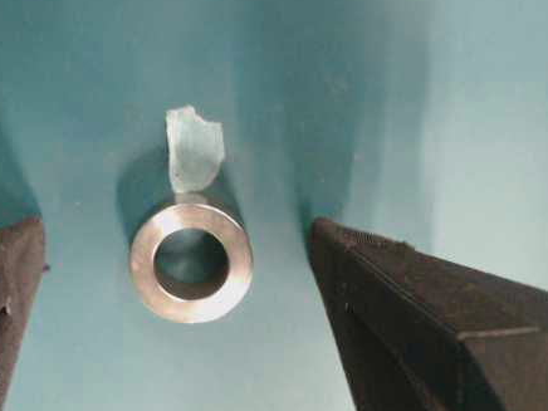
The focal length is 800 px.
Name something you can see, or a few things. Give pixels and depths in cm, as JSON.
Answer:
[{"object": "washer", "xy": [191, 262], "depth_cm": 15.7}, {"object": "pale tape scrap", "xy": [194, 147], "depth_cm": 14.9}]

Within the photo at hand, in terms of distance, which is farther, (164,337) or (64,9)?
(164,337)

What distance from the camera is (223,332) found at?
16.1 cm

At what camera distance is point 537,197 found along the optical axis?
15.9 centimetres

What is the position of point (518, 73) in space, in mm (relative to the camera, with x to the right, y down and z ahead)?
(45, -24, 152)

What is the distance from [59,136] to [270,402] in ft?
0.229

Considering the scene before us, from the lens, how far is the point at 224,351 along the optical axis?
162 mm

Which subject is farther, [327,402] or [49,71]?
[327,402]

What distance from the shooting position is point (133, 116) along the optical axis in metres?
0.146

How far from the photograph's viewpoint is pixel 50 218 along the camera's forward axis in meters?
0.150

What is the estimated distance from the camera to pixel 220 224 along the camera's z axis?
0.149 m

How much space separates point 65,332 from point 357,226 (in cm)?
6.1

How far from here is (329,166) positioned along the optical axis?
0.153m

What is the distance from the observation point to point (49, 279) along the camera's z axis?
0.153 metres

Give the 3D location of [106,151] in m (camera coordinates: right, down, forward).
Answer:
(-0.031, -0.010, 0.147)

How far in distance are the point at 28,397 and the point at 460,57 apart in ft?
0.355

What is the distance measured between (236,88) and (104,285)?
46mm
